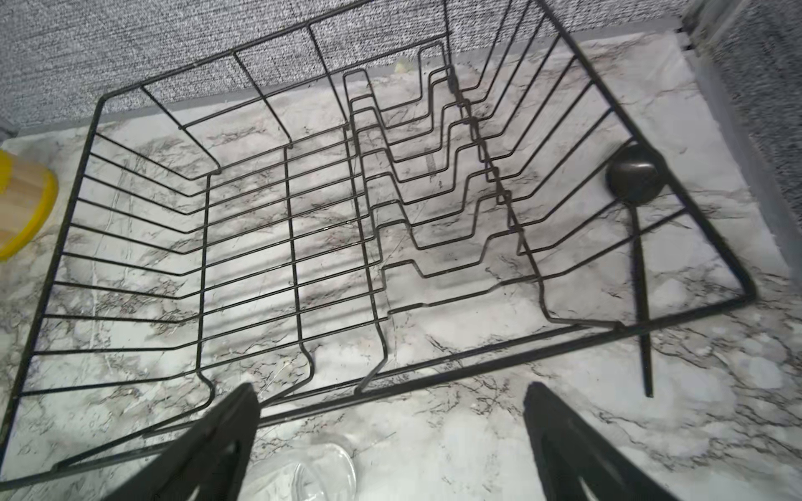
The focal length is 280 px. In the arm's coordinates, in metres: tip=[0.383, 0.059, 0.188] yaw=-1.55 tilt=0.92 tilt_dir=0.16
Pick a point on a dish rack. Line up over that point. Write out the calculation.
Dish rack: at (416, 180)
Where the gripper would land: (427, 391)
Gap right in the image: about -0.002 m
Gap up in the image: about 0.207 m
Image right, in the arm's axes = (cos(yaw), sin(yaw)) = (cos(-1.55), sin(-1.55)) = (0.021, -1.000)
Image up, in the arm's axes = (-sin(yaw), cos(yaw)) = (1.000, 0.021)
Move = gap right * image right + gap up * image up = -0.002 * (0.021, -1.000) + 0.207 * (1.000, 0.021) = (0.207, 0.006) m
New position = tip + move = (0.383, 0.059) + (0.207, 0.006) = (0.590, 0.065) m
Distance to move = sqrt(0.207^2 + 0.006^2) = 0.207 m
Already lined up (within 0.02 m)? 0.207 >= 0.02, so no
